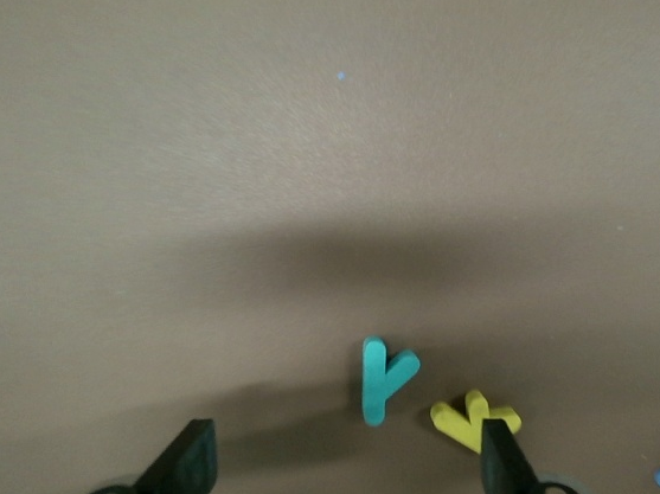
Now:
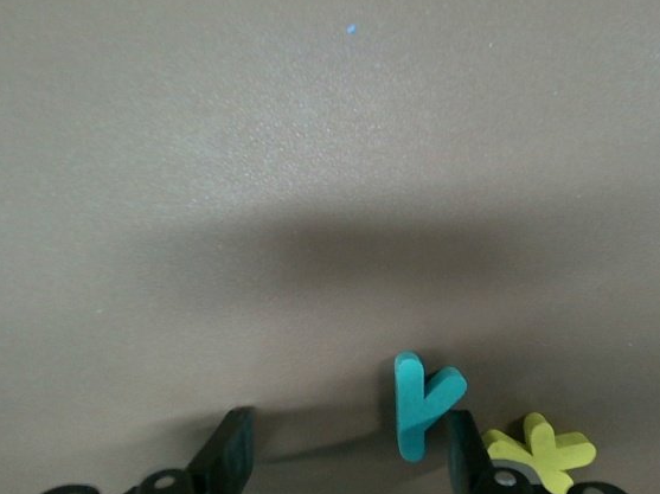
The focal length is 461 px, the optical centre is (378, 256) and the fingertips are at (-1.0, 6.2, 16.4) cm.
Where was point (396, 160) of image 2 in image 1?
[371, 181]
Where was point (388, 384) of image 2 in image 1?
[356, 360]
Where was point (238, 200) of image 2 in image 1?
[242, 207]
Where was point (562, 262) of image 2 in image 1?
[501, 269]
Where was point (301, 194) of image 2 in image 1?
[293, 205]
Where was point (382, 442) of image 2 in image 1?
[349, 407]
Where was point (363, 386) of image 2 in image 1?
[336, 362]
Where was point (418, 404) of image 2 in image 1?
[380, 379]
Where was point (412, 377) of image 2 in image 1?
[377, 357]
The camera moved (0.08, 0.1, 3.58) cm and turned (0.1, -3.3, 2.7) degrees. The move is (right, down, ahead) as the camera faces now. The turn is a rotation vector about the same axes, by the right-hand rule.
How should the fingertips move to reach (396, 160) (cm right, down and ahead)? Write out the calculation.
Match in image 1: (371, 181)
Lens distortion: small
With the camera's turn undone = (371, 181) rotated by (-0.1, 3.3, -2.7) degrees = (394, 182)
Shift in y = 182 - 160 = 22 px
Pixels from centre = 182 - 256 = -74 px
Depth = (focal length × move down - pixels from centre × move ahead) / shift = (461 × 0.1 - (-74) × 3.58) / 22 = (46.1 - (-264.92)) / 22 = 311.02 / 22 = 14.1 cm
Right of the camera = (x - centre x) × depth / focal length = (396 - 378) × 14.1 / 461 = 0.6 cm
Down from the camera = (y - centre y) × depth / focal length = (160 - 256) × 14.1 / 461 = -2.9 cm
Offset = (right, down, depth) - fingertips = (0.6, -2.9, 14.1) - (-1.0, 6.2, 16.4) = (1.6, -9.1, -2.3) cm
Between the fingers? no
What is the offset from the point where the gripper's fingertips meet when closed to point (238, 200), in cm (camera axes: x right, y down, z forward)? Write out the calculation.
Match in image 1: (242, 207)
Lens distortion: small
With the camera's turn undone = (242, 207) rotated by (-0.1, 3.3, -2.7) degrees = (268, 214)
Shift in x = 268 - 238 = 30 px
Pixels from centre = 268 - 378 = -110 px
Depth = (focal length × move right - pixels from centre × move ahead) / shift = (461 × 0.08 - (-110) × 3.58) / 30 = (36.88 - (-393.8)) / 30 = 430.68 / 30 = 14.4 cm
Right of the camera = (x - centre x) × depth / focal length = (238 - 378) × 14.4 / 461 = -4.4 cm
Down from the camera = (y - centre y) × depth / focal length = (200 - 256) × 14.4 / 461 = -1.7 cm
Offset = (right, down, depth) - fingertips = (-4.4, -1.7, 14.4) - (-1.0, 6.2, 16.4) = (-3.4, -7.9, -2.0) cm
Between the fingers? no
